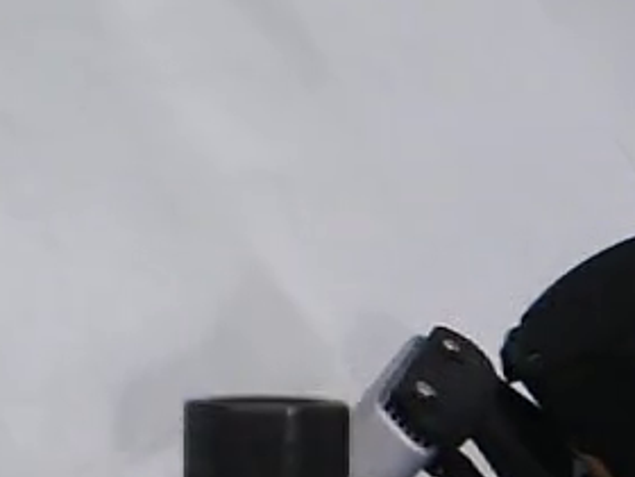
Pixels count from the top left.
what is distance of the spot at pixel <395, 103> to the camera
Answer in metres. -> ~0.674 metres
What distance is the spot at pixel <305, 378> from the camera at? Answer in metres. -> ~0.504 metres
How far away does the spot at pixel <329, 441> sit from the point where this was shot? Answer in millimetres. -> ~107 millimetres
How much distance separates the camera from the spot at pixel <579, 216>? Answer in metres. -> ~0.722 metres
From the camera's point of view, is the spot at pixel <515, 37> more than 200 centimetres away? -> no
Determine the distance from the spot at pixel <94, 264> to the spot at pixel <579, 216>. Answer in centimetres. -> ~36.4 centimetres
